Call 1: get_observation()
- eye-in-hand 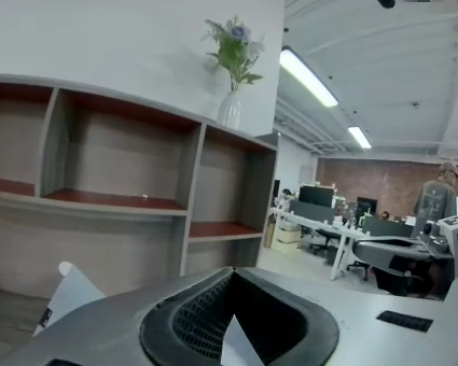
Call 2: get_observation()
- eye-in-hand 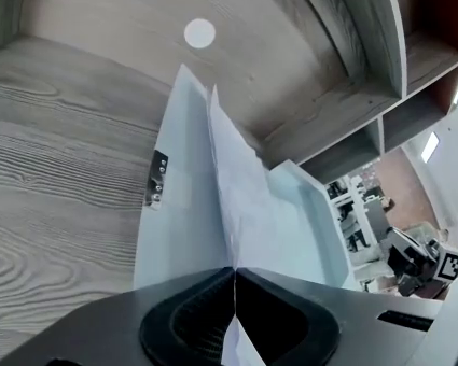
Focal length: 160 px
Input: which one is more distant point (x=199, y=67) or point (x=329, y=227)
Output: point (x=329, y=227)
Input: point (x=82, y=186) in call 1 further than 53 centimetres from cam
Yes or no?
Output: no
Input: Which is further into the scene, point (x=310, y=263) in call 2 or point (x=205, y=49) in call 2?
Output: point (x=310, y=263) in call 2
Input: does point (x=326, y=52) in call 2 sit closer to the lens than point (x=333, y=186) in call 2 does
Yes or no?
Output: yes
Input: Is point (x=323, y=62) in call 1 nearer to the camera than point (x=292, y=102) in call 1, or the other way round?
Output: point (x=323, y=62) in call 1
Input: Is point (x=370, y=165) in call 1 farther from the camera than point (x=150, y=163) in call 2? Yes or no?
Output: yes
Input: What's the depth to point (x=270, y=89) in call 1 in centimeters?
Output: approx. 63.2 centimetres
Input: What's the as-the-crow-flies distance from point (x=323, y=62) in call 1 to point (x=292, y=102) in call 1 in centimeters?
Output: approx. 117.7 centimetres
